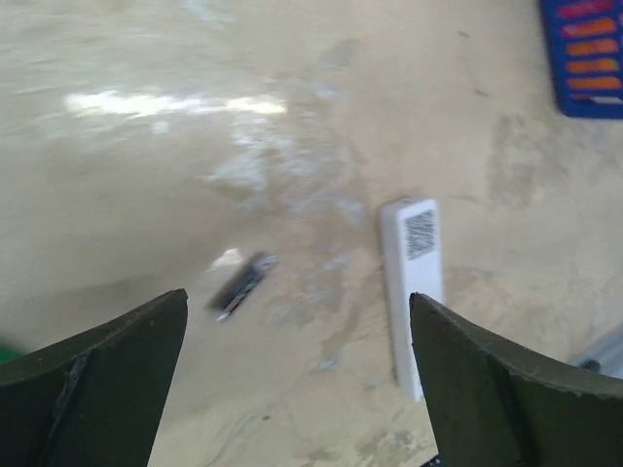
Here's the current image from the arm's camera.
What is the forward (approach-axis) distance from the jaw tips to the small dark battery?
4.0 cm.
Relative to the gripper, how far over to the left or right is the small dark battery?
Left 2.4 cm.
